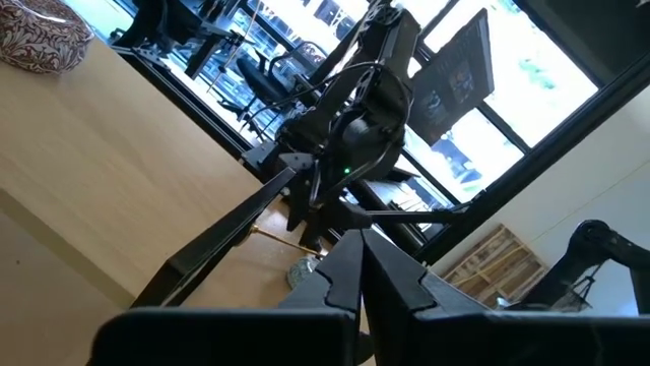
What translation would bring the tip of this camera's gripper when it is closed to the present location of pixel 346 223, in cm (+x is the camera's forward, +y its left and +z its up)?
(32.1, -1.4, -2.9)

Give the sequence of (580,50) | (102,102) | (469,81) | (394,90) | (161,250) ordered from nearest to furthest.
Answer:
(161,250) → (102,102) → (394,90) → (469,81) → (580,50)

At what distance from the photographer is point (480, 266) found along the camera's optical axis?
3340 mm

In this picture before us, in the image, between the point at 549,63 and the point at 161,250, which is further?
the point at 549,63

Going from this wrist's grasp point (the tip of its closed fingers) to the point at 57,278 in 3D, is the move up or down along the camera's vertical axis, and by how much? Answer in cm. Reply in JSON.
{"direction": "down", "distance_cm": 6.1}

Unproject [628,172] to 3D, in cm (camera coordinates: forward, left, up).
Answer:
(259.1, -239.1, 11.1)

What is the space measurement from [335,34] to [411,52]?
2.940m

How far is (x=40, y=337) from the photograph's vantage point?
245mm

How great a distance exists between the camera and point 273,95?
2864 mm

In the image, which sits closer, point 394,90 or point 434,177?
point 394,90

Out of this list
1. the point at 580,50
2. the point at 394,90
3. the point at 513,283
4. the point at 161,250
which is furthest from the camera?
the point at 513,283

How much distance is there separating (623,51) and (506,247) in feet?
6.339

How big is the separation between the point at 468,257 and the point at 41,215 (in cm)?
365.0

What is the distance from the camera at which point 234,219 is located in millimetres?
207

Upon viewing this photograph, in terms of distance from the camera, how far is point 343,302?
60 millimetres

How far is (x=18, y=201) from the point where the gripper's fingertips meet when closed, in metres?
0.163

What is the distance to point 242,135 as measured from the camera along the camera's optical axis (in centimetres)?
76.5

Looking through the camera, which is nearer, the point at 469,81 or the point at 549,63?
the point at 469,81

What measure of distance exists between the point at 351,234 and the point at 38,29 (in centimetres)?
24.5

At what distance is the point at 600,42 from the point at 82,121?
3670mm

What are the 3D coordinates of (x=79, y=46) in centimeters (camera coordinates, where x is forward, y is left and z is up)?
(22.8, 17.4, 9.8)

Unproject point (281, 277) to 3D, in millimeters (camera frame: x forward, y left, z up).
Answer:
(507, 71, -140)

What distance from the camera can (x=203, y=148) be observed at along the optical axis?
31.5 centimetres

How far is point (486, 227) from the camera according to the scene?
3.269 metres

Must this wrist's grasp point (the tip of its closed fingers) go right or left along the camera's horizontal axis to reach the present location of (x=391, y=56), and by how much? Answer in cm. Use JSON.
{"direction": "right", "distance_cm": 8.6}

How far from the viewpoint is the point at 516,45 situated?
116.59 inches

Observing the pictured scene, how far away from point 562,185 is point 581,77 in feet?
3.359
